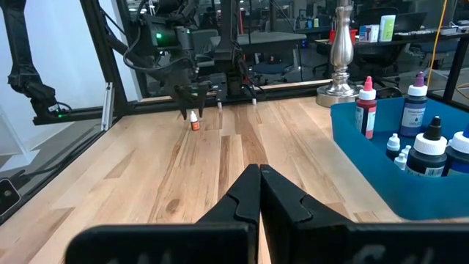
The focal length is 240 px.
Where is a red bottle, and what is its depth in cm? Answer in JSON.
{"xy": [365, 113], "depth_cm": 44.0}
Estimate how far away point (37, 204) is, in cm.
38.4
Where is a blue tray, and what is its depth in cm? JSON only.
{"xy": [422, 198], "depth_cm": 25.9}
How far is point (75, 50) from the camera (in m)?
2.773
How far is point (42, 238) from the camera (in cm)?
31.6
